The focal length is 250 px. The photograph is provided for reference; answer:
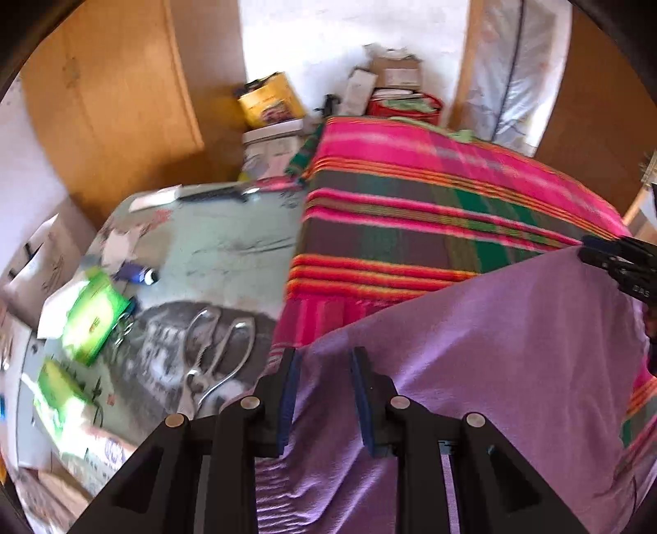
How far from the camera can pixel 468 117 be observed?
3.545ft

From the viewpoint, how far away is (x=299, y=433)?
0.109 metres

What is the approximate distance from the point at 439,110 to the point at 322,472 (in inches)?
44.04

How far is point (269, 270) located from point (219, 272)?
73 mm

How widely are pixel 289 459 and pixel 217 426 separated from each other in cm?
5.9

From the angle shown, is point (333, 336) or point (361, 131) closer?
point (333, 336)

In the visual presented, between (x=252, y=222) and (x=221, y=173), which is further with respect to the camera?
(x=221, y=173)

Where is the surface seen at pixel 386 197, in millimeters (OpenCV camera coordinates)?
(54, -82, 214)

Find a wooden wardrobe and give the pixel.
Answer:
[115, 103]

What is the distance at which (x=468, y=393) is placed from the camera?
116 millimetres

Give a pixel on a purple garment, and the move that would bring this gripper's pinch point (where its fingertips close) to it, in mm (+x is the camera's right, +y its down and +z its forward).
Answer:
[513,349], offset (124, 5, -2)

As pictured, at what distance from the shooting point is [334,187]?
0.221m

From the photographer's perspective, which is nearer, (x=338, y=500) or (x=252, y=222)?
(x=338, y=500)

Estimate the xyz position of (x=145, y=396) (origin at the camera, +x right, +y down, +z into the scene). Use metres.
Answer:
(-0.225, 0.134, 0.233)

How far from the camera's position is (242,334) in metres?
0.277

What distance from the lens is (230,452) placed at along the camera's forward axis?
0.179 ft

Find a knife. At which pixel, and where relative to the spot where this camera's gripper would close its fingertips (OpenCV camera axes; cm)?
[218, 193], offset (-19.7, -20.8, 27.7)

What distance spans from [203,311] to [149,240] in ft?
0.711

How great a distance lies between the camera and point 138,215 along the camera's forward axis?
0.410 metres

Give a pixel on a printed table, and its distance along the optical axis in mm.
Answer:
[230,247], 349 mm

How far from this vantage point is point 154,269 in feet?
1.028
